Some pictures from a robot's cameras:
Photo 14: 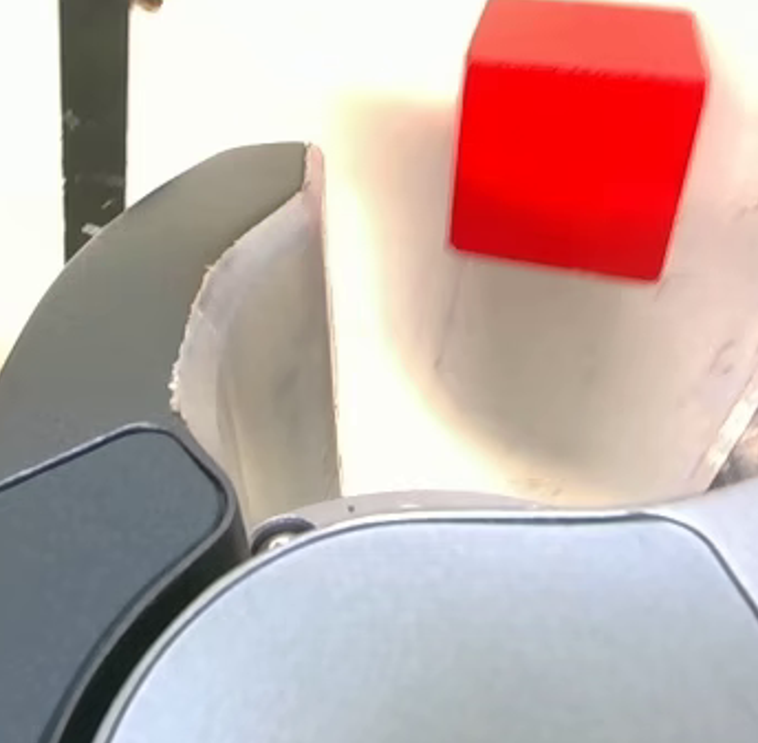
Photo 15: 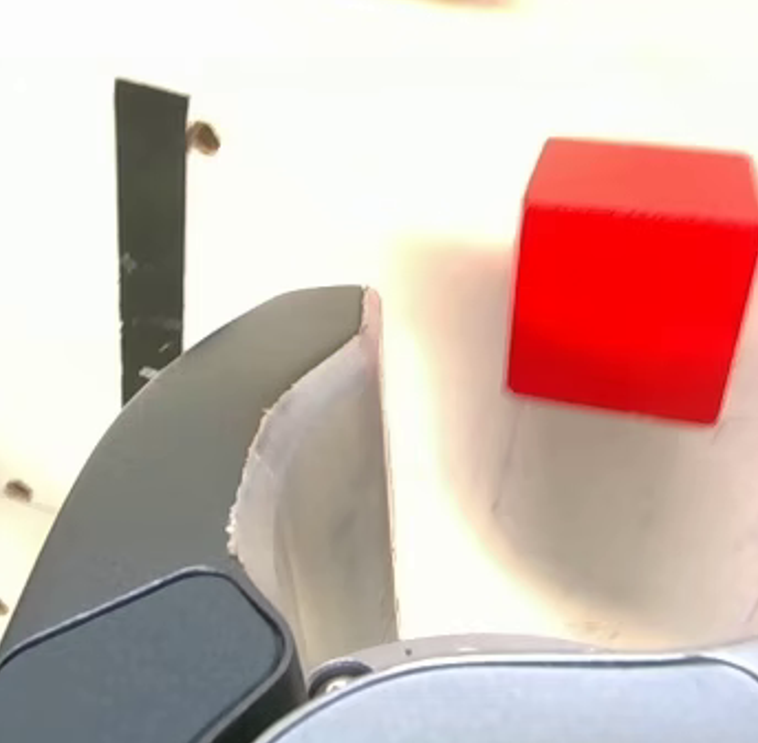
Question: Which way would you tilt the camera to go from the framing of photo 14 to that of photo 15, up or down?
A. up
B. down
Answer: A

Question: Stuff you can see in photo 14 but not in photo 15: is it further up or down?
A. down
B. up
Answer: A

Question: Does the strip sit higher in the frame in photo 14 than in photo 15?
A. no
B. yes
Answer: B

